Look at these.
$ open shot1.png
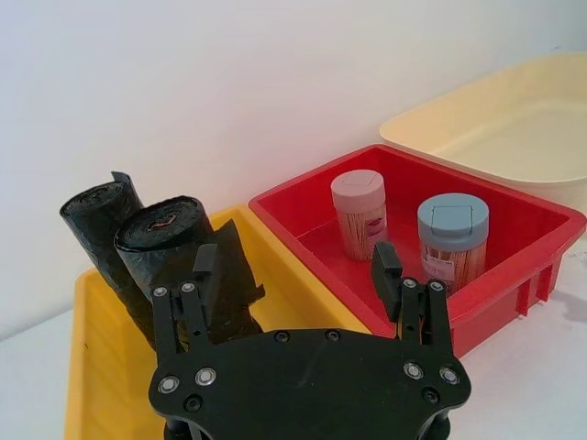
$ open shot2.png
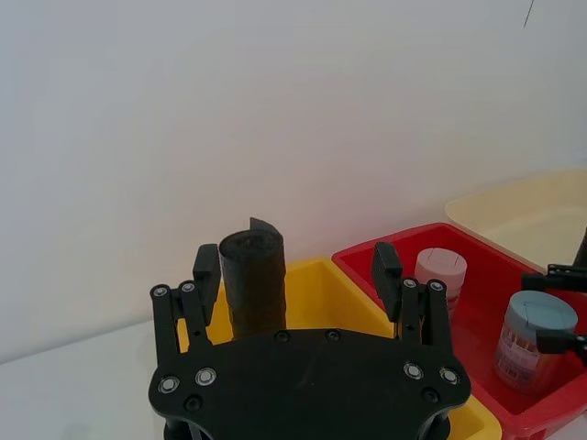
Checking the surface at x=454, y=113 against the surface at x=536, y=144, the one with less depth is the surface at x=454, y=113.
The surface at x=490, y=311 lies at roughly 18 inches from the camera.
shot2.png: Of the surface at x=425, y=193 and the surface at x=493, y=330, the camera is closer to the surface at x=493, y=330.
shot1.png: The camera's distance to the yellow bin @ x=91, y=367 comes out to 11 inches.
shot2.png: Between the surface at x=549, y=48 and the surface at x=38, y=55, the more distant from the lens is the surface at x=549, y=48.
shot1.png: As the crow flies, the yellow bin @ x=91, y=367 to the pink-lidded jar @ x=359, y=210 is 10 inches.
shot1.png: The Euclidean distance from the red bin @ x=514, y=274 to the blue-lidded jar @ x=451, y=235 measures 2 inches.
